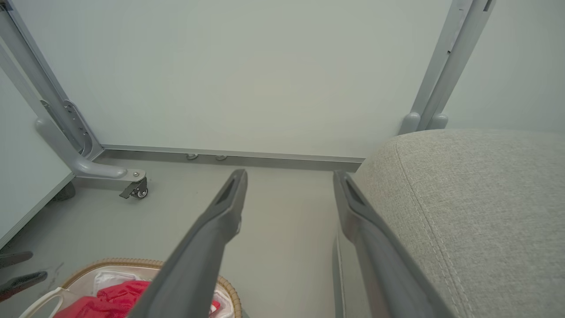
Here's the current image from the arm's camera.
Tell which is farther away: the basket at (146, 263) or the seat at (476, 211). The basket.
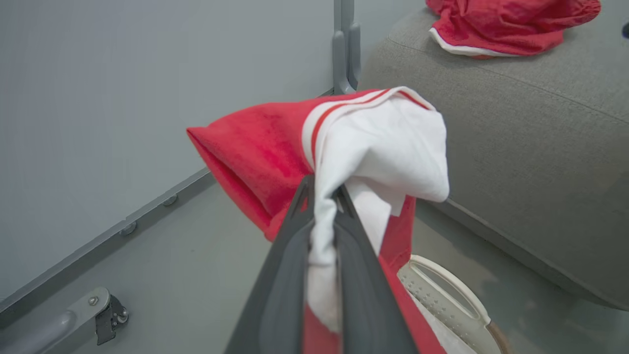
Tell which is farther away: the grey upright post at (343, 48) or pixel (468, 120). The grey upright post at (343, 48).
